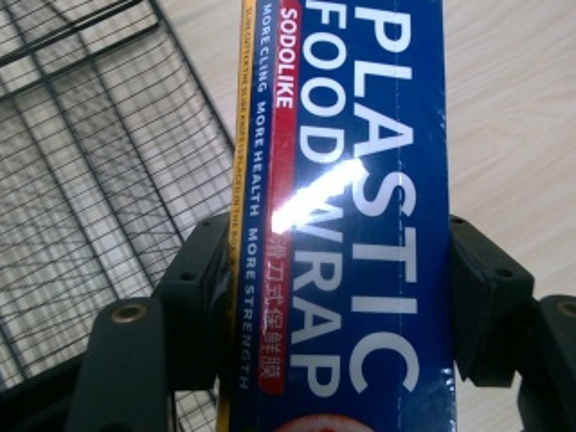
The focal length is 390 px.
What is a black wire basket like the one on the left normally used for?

It is normally used for holding or carrying items.

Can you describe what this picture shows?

A gripper with black fingers holds a blue box of plastic food wrap above a light wood-look surface, with a black wire basket on the left.

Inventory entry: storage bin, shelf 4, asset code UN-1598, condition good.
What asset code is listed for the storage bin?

The asset code listed is UN-1598.

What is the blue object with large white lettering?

It is a box of plastic food wrap.

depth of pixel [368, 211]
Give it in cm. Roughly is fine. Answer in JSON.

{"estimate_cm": 8}

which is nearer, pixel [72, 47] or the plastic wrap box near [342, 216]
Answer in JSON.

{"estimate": "plastic wrap box near [342, 216]"}

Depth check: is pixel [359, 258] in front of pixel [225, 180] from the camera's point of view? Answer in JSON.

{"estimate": true}

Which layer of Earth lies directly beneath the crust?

The mantle

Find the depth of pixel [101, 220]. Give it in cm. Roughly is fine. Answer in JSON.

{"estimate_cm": 35}

